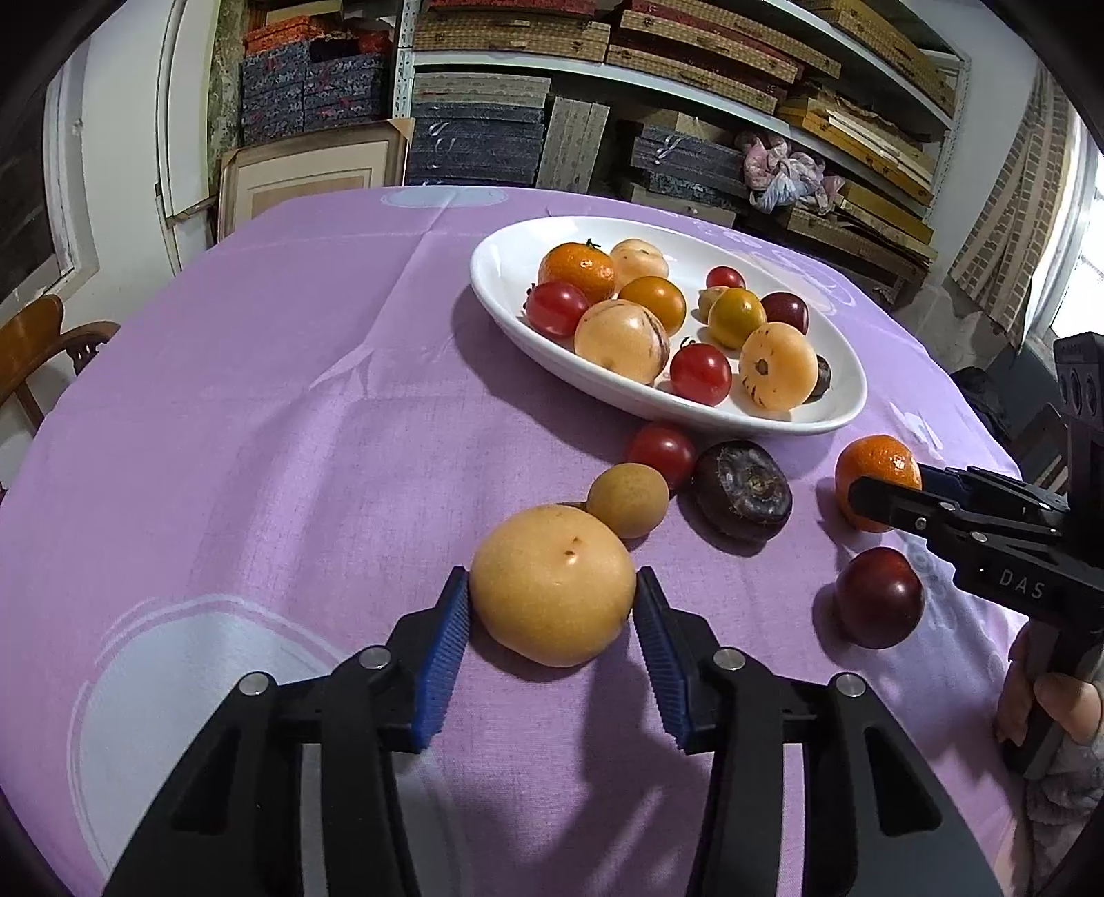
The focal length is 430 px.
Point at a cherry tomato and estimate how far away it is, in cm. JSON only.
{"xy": [661, 446], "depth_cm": 15.8}
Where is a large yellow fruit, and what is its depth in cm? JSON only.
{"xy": [553, 580], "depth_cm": 10.3}
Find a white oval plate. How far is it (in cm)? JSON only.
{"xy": [508, 259], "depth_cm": 24.9}
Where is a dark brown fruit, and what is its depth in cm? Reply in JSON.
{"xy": [737, 487], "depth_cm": 15.1}
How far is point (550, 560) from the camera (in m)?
0.10
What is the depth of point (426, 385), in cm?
19.5
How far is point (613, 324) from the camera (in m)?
0.18
